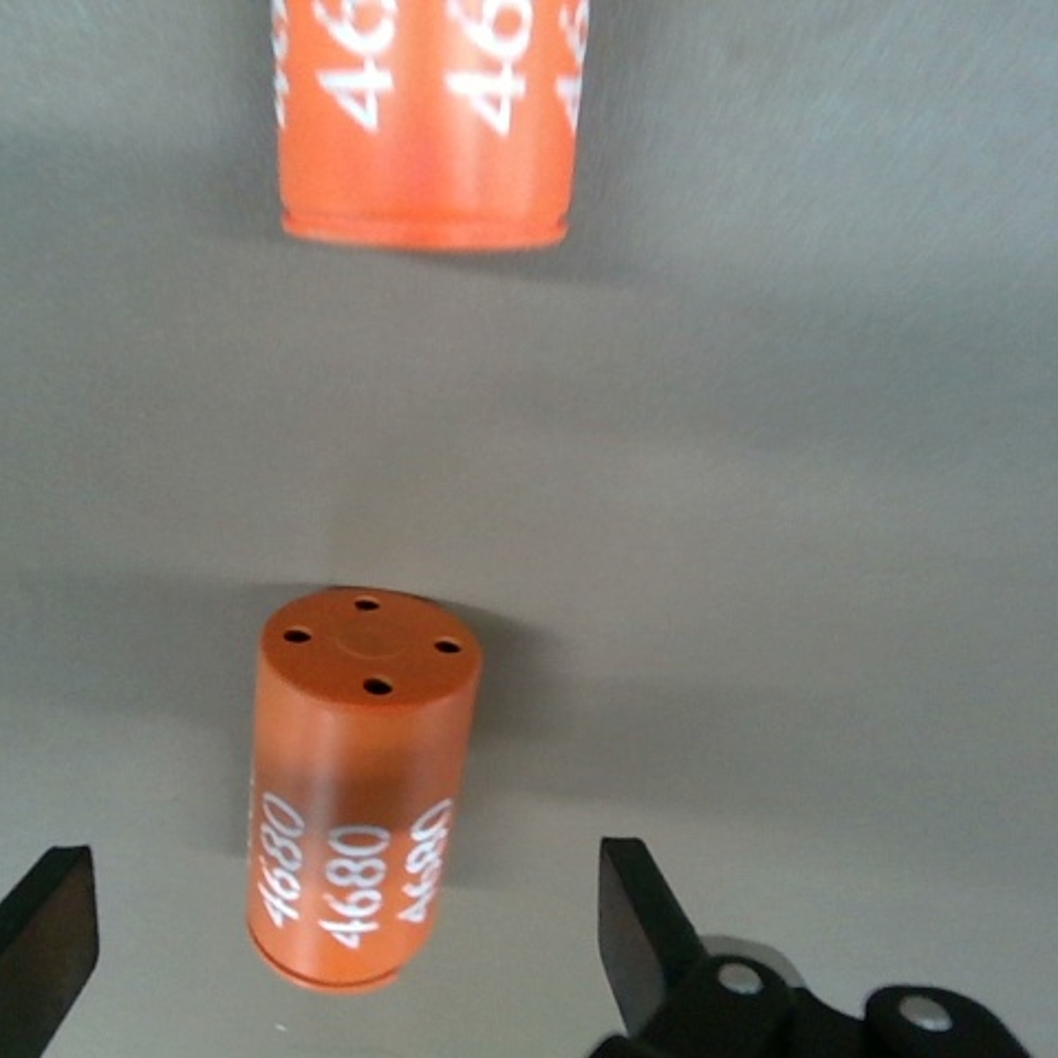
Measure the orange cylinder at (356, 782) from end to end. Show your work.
True size ≈ 8.9 cm
Edge pixels: (336, 989), (376, 590)
Size in the image = √((376 - 336)² + (989 - 590)²) = 401 px
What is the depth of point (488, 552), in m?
0.18
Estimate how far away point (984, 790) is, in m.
0.20
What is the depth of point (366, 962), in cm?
18.6
